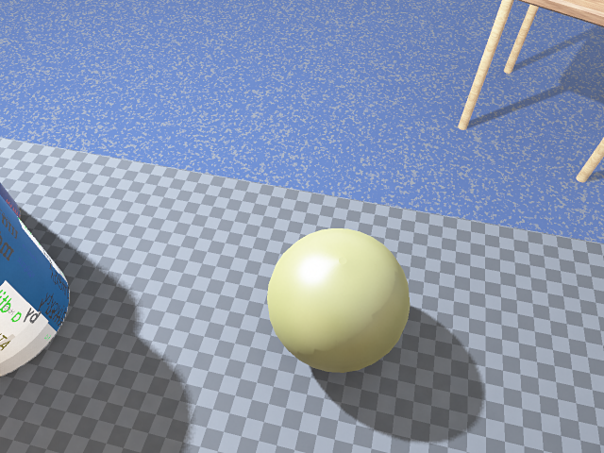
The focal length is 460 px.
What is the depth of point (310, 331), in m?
0.190
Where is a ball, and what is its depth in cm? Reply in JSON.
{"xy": [338, 300], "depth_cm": 18.6}
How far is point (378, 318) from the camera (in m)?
0.189
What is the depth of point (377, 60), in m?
1.723
